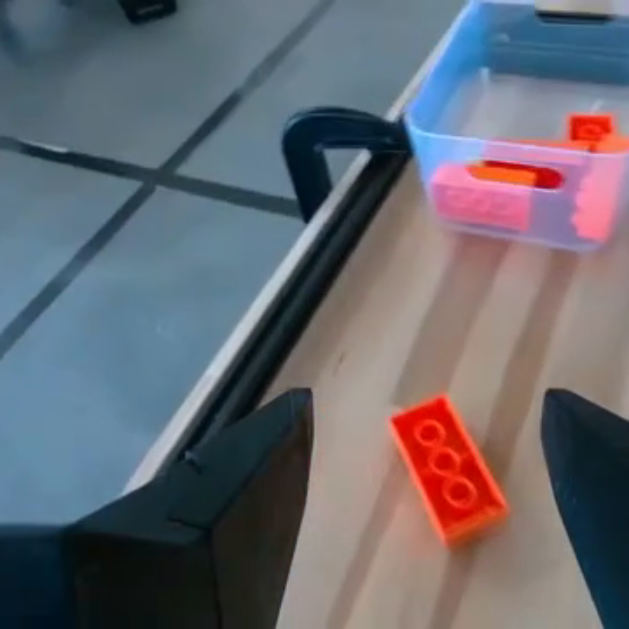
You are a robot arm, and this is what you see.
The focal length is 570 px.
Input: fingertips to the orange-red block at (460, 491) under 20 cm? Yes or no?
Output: yes
